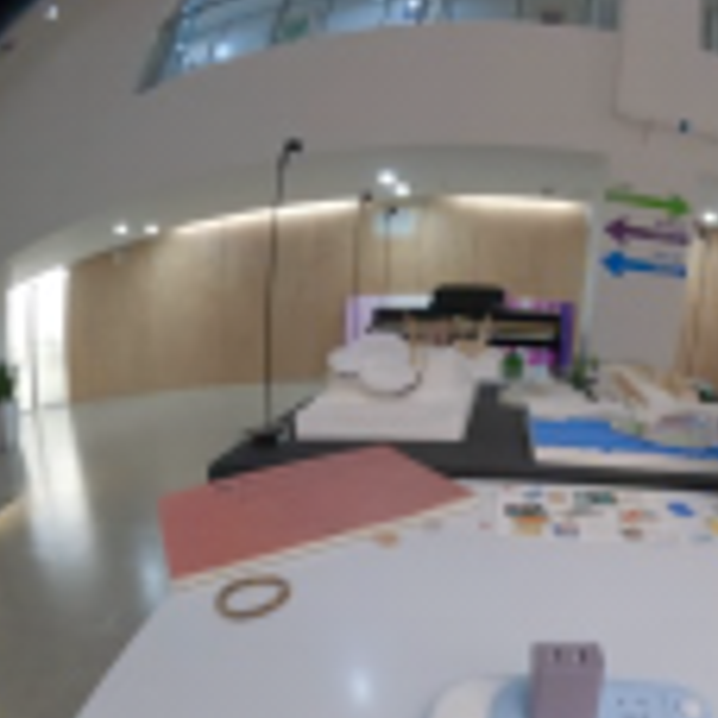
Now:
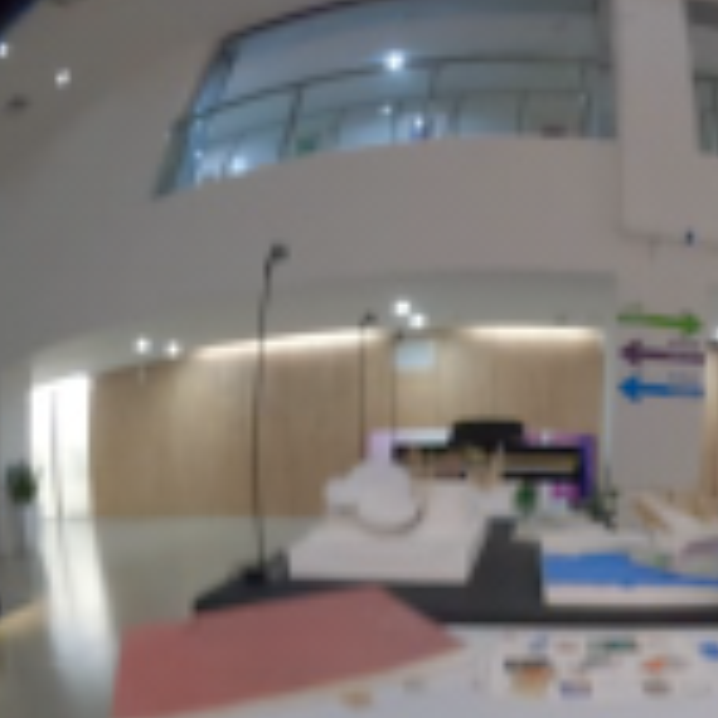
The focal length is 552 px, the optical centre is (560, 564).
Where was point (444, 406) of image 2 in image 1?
[424, 271]
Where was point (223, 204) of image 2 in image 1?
[211, 91]
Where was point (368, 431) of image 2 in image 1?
[347, 296]
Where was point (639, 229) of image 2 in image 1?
[634, 115]
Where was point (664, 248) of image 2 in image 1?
[658, 134]
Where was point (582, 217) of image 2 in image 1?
[577, 99]
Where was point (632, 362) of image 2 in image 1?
[617, 238]
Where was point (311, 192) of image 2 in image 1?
[302, 74]
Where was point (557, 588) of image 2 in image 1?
[544, 449]
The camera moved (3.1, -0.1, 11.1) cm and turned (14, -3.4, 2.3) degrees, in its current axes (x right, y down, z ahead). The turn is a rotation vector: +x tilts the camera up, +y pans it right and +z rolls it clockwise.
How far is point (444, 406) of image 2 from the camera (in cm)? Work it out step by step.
Match in image 1: (424, 271)
Lens distortion: too large to triangulate
Estimated depth ≈ 553.4 cm
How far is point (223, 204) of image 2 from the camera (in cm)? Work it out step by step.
Match in image 1: (211, 91)
Lens distortion: too large to triangulate
Estimated depth ≈ 306.5 cm
